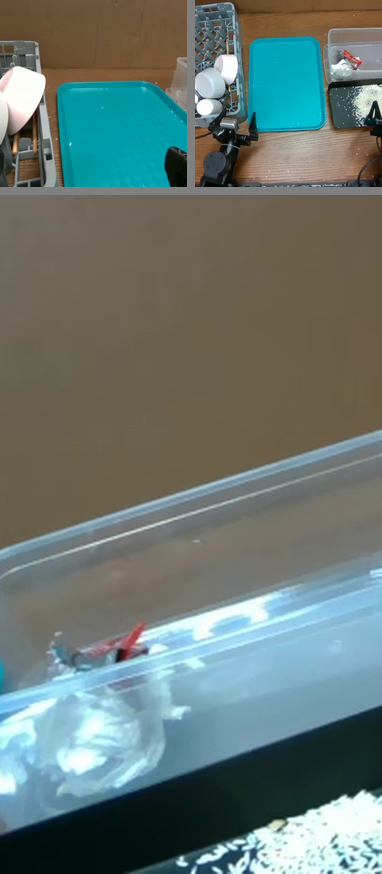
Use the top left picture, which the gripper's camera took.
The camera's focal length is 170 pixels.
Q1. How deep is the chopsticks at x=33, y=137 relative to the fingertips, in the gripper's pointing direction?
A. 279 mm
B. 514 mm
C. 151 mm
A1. C.

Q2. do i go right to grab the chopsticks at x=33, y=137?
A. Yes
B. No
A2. B.

